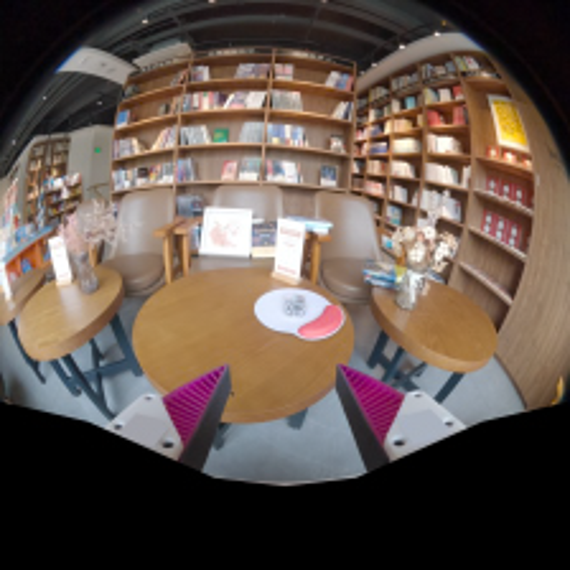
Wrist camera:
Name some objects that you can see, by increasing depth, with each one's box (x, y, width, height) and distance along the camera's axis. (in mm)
1. round wooden side table: [132, 267, 222, 161]; 552 mm
2. round wooden side table: [369, 280, 127, 122]; 597 mm
3. glass flower vase: [394, 270, 31, 40]; 671 mm
4. white table sign: [272, 219, 33, 63]; 767 mm
5. brown leather chair: [102, 188, 81, 107]; 1200 mm
6. framed picture: [198, 206, 54, 51]; 1257 mm
7. book: [252, 221, 25, 36]; 1279 mm
8. brown leather chair: [211, 186, 71, 35]; 1325 mm
9. brown leather chair: [316, 191, 73, 112]; 1436 mm
10. book: [211, 127, 18, 15]; 1865 mm
11. book: [239, 158, 23, 23]; 1939 mm
12. book: [221, 160, 16, 21]; 2098 mm
13. book: [321, 165, 17, 23]; 2158 mm

